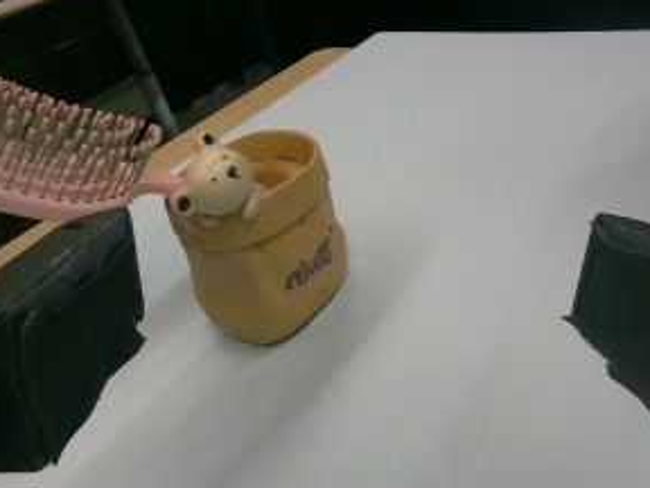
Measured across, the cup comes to 73 mm.
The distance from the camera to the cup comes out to 214 mm.
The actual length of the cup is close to 105 mm.
